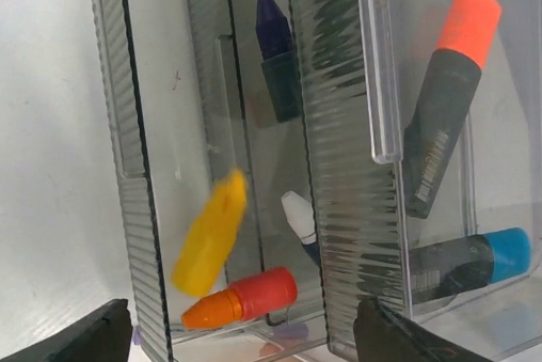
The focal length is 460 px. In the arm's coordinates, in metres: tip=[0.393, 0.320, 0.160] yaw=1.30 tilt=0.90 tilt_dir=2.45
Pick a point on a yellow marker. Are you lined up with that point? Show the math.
Yellow marker: at (213, 229)
Spot straight below the gripper: (175, 280)
Error right in the picture: about 0.016 m
Error up in the picture: about 0.023 m
Picture right, in the arm's axes = (cos(yaw), sin(yaw)) = (cos(1.30), sin(1.30)) = (0.267, 0.964)
Picture up, in the arm's axes = (-sin(yaw), cos(yaw)) = (-0.964, 0.267)
Move = error right * picture right + error up * picture up = 0.016 * (0.267, 0.964) + 0.023 * (-0.964, 0.267) = (-0.018, 0.022) m
Goal = tip + move = (0.393, 0.320) + (-0.018, 0.022) = (0.375, 0.342) m
Length of the move = sqrt((-0.018)^2 + 0.022^2) = 0.028 m
Lined up (within 0.02 m)? 0.028 >= 0.02, so no
